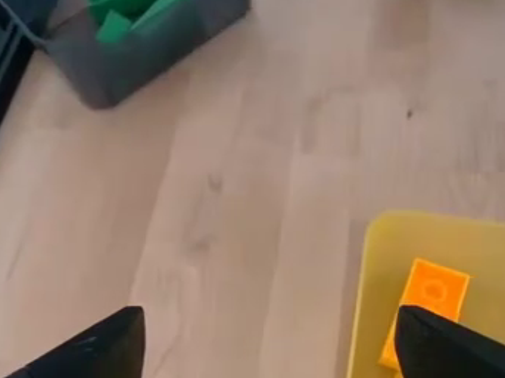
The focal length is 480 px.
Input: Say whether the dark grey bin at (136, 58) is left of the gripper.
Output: yes
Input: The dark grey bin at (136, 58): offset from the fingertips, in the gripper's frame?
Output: left: 8.1 cm, up: 7.2 cm and forward: 29.9 cm
